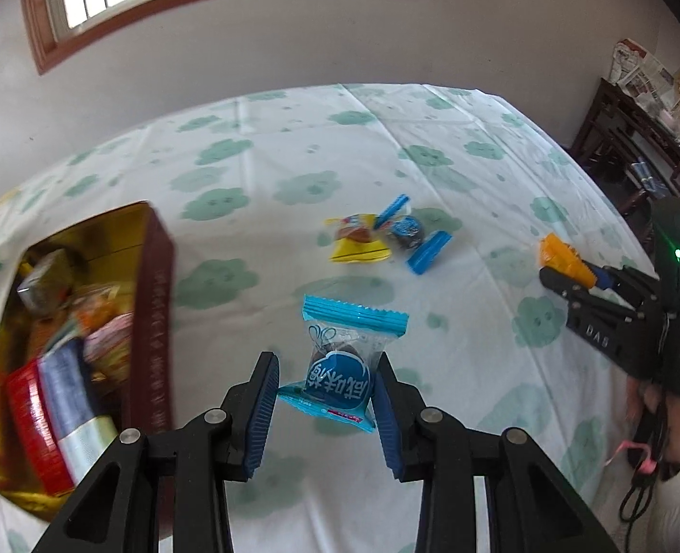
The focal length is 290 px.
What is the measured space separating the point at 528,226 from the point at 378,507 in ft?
0.94

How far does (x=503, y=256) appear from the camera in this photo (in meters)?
0.23

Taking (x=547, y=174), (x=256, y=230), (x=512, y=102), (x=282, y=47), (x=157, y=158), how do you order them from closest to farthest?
(x=256, y=230)
(x=157, y=158)
(x=547, y=174)
(x=282, y=47)
(x=512, y=102)

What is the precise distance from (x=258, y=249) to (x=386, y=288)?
0.338ft

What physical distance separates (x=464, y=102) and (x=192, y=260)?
0.52 meters

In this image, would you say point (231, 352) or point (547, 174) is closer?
point (231, 352)

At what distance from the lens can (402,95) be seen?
1.398 ft

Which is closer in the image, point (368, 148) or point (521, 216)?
point (521, 216)

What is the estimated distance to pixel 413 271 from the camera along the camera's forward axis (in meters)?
0.22

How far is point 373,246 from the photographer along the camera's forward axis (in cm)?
20.8

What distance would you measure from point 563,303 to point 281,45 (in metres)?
1.12

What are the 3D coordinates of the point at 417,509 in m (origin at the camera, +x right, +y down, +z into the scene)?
(0.048, 0.134, 0.127)

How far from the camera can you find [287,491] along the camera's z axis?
0.13 meters

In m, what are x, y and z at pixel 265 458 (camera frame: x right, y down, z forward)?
(-0.042, 0.105, 0.142)

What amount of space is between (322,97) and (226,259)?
33.5cm

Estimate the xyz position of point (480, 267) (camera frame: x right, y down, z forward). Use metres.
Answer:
(0.117, -0.008, 0.226)

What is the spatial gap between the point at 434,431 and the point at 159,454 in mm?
74

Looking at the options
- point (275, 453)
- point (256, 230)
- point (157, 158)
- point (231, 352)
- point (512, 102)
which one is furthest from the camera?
point (512, 102)

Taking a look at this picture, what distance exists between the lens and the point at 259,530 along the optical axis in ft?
0.38

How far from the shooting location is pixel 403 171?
0.29 meters

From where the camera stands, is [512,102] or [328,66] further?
[512,102]

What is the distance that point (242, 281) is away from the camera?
208mm

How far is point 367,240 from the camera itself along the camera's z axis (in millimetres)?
207
